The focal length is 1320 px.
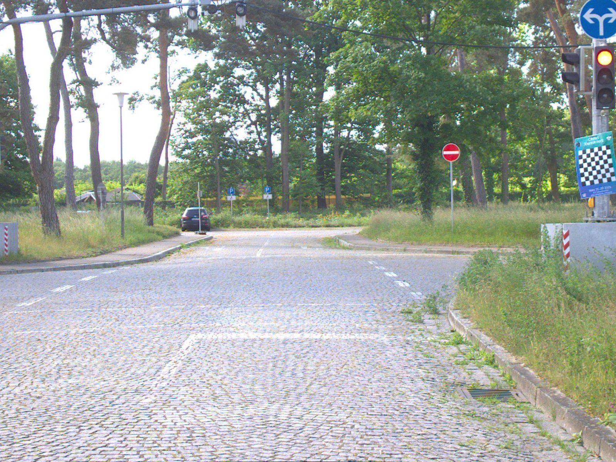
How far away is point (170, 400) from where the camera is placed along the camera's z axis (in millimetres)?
10104

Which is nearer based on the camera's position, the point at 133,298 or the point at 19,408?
the point at 19,408

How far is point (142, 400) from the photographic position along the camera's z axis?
32.6 feet

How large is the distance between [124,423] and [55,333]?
7219 mm

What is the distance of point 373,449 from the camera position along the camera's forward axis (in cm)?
817

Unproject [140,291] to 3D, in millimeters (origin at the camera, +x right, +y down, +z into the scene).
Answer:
(-2920, 1041, 22947)

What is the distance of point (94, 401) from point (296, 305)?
30.0ft

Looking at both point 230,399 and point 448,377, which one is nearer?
point 230,399

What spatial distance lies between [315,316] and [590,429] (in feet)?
28.5

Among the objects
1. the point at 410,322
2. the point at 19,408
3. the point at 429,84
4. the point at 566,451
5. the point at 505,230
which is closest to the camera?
the point at 566,451

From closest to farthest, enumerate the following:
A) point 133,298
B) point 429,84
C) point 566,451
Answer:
point 566,451 → point 133,298 → point 429,84

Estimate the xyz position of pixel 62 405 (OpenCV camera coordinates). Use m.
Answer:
(-1.87, 1.32, 10.06)

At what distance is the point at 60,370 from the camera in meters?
12.2

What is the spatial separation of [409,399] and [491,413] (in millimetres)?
675

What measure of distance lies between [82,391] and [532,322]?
504 cm

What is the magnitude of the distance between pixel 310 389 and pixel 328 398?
2.20 ft

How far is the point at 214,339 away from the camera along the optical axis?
14.6 metres

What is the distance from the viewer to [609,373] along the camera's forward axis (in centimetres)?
980

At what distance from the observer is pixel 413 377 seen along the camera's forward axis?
456 inches

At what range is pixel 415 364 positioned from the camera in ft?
41.1

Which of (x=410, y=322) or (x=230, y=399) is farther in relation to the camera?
(x=410, y=322)

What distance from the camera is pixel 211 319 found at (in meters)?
17.0

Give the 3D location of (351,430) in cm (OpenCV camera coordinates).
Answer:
(29, 133, 884)
